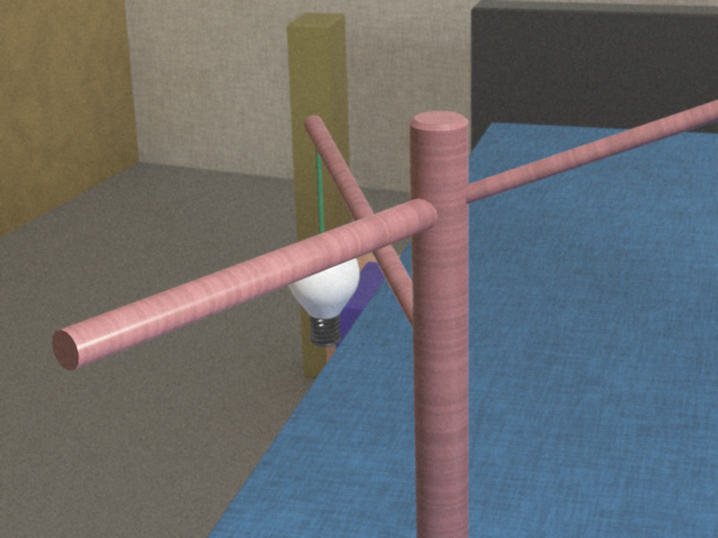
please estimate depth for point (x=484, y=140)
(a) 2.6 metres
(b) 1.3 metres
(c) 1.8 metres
(c)
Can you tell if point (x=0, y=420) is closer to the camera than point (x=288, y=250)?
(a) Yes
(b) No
(b)
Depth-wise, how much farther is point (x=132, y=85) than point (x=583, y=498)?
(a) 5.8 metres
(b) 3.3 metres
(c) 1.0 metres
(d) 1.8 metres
(b)
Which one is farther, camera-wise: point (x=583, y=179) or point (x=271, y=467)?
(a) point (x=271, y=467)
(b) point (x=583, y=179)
(b)
